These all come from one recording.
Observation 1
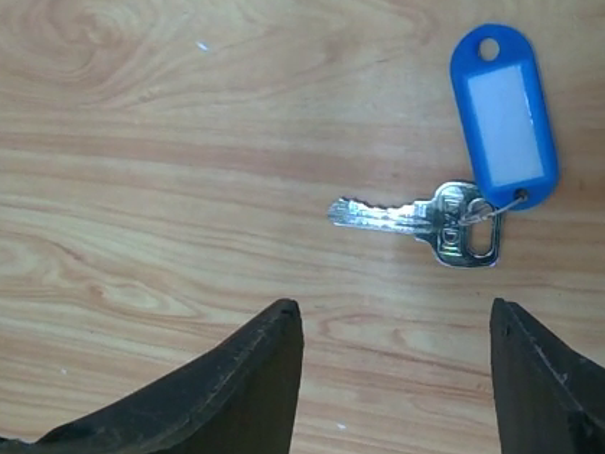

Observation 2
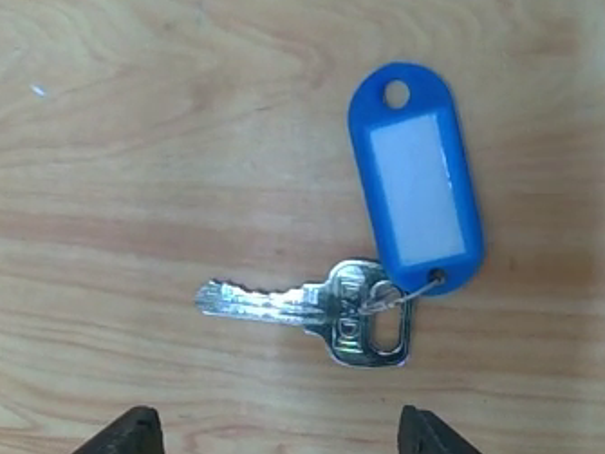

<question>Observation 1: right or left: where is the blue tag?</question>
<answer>right</answer>
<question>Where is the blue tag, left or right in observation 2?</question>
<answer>right</answer>
